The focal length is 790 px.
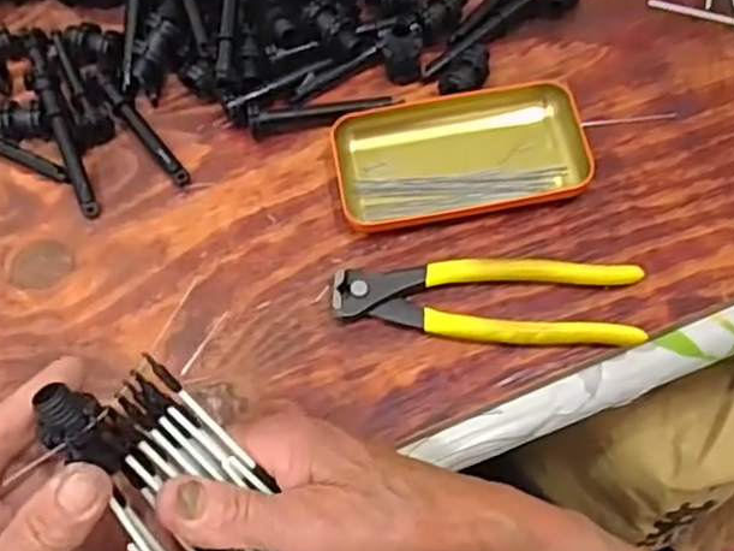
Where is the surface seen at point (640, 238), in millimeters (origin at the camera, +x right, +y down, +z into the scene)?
(157, -21, 451)

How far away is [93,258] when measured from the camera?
0.466m

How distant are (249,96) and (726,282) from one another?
11.84 inches

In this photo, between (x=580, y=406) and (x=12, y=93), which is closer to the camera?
(x=580, y=406)

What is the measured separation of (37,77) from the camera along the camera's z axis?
19.51 inches

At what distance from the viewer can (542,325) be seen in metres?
0.417

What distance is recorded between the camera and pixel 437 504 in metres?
0.299

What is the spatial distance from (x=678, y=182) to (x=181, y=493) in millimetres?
335

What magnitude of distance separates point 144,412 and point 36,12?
0.381 meters

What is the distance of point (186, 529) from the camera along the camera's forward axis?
0.293 metres

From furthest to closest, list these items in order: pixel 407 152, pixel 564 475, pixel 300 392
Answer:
1. pixel 564 475
2. pixel 407 152
3. pixel 300 392

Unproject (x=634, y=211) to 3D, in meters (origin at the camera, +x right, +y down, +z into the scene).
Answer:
(0.156, -0.037, 0.459)

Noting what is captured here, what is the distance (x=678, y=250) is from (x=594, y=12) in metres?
0.181

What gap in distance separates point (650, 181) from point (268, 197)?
0.228 meters

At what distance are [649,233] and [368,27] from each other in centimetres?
22.6

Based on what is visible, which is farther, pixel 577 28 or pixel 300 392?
pixel 577 28

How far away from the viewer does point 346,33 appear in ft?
1.615

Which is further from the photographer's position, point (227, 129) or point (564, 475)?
point (564, 475)

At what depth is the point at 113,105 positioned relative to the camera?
0.500m

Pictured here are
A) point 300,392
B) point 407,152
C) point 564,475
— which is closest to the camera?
point 300,392

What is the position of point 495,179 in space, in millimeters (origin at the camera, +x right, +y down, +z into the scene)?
(76, -56, 470)

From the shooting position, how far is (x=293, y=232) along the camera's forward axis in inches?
18.32

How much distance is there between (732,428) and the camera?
557mm
